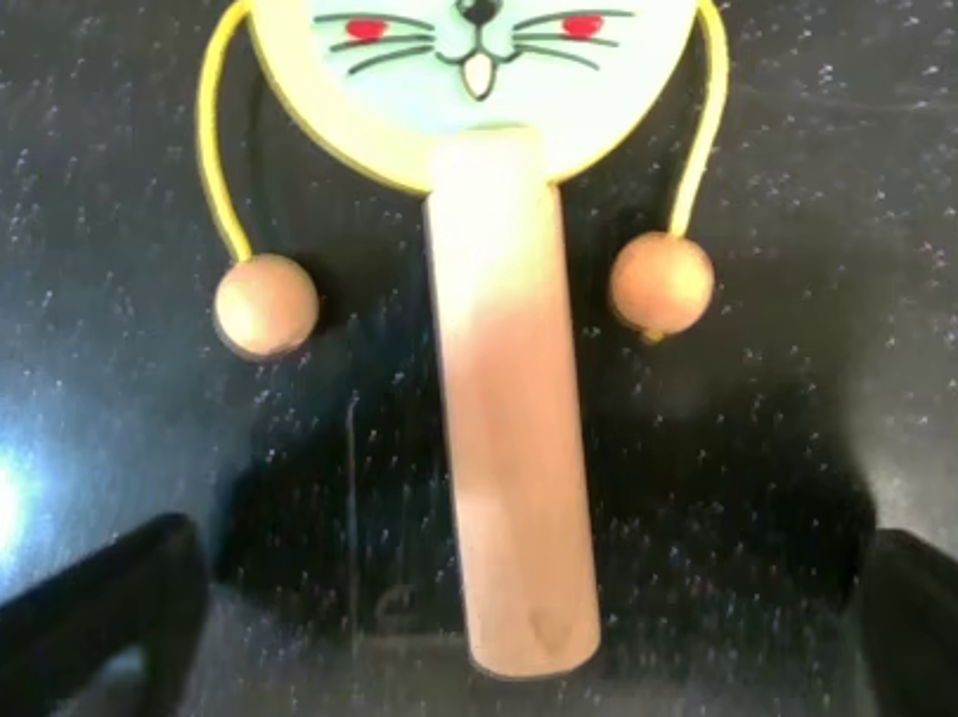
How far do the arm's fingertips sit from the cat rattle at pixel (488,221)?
4.3 cm
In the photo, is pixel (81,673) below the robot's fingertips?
yes
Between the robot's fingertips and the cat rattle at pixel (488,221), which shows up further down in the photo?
the robot's fingertips
